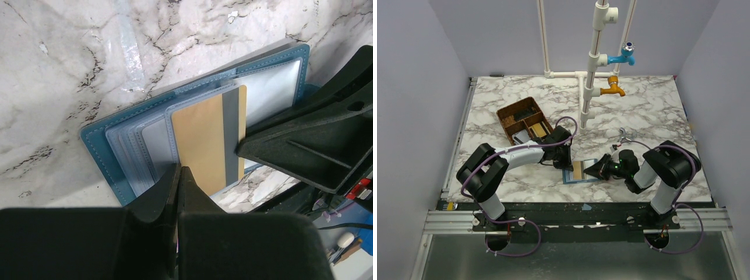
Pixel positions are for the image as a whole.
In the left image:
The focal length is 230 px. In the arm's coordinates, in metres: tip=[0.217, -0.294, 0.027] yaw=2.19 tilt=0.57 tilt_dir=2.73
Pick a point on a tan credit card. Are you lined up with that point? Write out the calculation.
Tan credit card: at (201, 140)
Going straight down, the gripper lands at: (166, 156)
Offset right in the picture: about 0.020 m
Offset up in the picture: about 0.015 m
Picture right, in the arm's axes = (cos(yaw), sin(yaw)) = (cos(2.19), sin(2.19)) = (-0.580, 0.814)
Picture up, in the arm's axes = (-sin(yaw), cos(yaw)) = (-0.814, -0.580)
Move = offset right * picture right + offset up * picture up = 0.020 * (-0.580, 0.814) + 0.015 * (-0.814, -0.580) = (-0.024, 0.008) m
Goal = tip + move = (0.217, -0.294) + (-0.024, 0.008) = (0.193, -0.286) m
Length of the move = sqrt((-0.024)^2 + 0.008^2) = 0.025 m
Lined up (within 0.02 m)? 0.025 >= 0.02, so no
